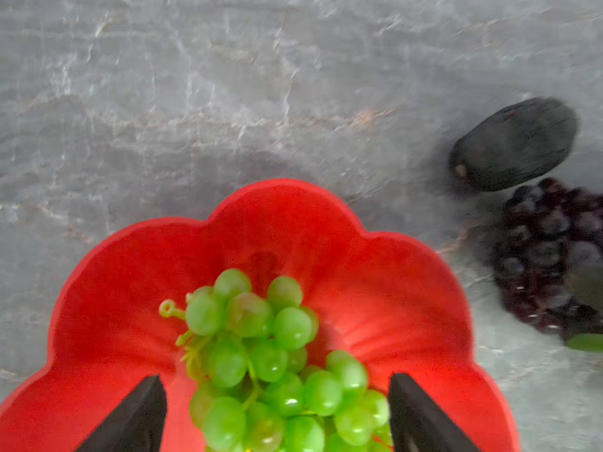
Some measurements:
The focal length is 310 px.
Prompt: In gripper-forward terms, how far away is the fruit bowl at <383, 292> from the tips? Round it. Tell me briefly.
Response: 4 inches ahead.

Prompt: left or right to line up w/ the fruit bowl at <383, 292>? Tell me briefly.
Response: Right, no doubt.

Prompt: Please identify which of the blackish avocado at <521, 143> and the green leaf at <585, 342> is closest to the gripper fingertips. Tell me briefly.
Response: The blackish avocado.

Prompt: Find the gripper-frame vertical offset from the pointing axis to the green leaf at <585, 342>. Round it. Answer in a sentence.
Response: Go 3 inches down.

